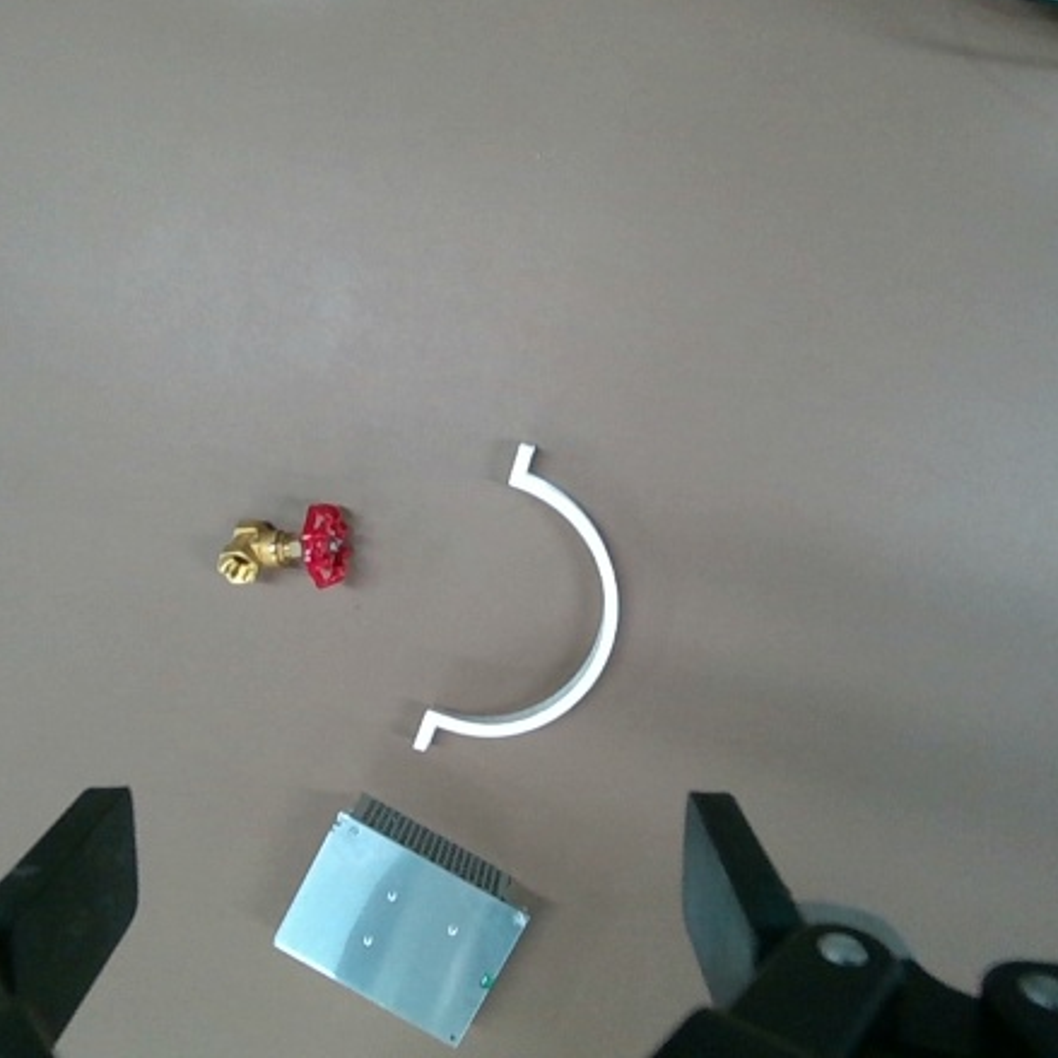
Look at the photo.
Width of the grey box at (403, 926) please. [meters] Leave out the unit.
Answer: 0.131
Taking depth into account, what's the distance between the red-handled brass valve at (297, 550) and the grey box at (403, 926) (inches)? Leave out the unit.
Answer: 9.3
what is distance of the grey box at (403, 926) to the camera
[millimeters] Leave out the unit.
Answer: 565
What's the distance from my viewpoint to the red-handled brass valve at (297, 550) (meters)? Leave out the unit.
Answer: 0.574
